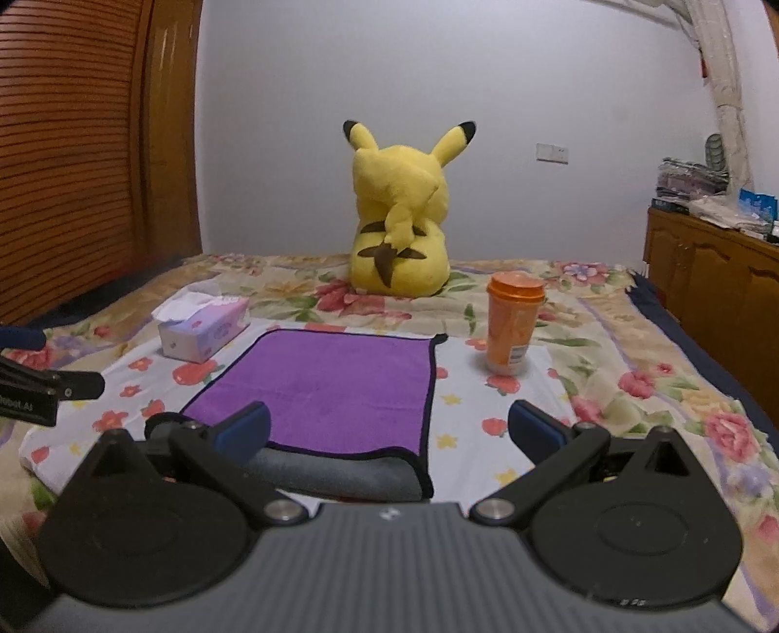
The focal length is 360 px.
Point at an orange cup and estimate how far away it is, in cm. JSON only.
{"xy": [517, 295], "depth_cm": 43.7}
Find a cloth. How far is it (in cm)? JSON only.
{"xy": [626, 379], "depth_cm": 49.7}
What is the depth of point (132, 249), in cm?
86.9
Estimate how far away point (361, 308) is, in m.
0.76
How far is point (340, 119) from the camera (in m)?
1.60
